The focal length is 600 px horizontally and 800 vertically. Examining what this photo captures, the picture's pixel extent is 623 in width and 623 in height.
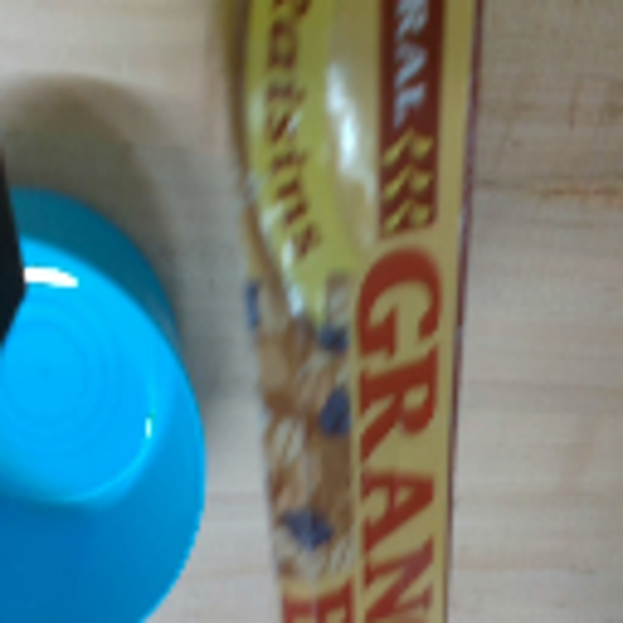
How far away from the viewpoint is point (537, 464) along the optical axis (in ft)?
0.938

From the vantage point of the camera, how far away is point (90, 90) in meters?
0.185

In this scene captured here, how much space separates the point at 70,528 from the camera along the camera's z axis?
233mm

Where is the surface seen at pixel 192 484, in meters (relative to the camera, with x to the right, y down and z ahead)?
(-0.042, 0.045, 0.210)

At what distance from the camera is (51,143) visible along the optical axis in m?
0.189

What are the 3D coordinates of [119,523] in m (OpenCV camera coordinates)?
(-0.074, 0.061, 0.232)

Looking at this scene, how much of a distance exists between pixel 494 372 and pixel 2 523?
201 millimetres

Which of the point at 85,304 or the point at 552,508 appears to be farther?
the point at 552,508

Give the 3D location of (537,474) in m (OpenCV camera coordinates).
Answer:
(0.107, 0.059, 0.288)

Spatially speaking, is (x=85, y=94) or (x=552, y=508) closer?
(x=85, y=94)

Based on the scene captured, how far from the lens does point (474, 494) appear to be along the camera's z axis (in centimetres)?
28.5

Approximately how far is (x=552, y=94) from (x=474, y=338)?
0.258ft

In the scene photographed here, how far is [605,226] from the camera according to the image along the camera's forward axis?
22.8 cm

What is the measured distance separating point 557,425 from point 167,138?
0.648 ft

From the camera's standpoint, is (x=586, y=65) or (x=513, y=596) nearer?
(x=586, y=65)

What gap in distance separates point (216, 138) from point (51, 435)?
0.108 meters

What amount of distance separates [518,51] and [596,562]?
0.219m

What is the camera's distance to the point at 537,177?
0.706 feet

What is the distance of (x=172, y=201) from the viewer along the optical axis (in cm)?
20.2

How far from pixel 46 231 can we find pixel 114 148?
1.31 inches

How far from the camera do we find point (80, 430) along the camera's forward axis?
231 millimetres
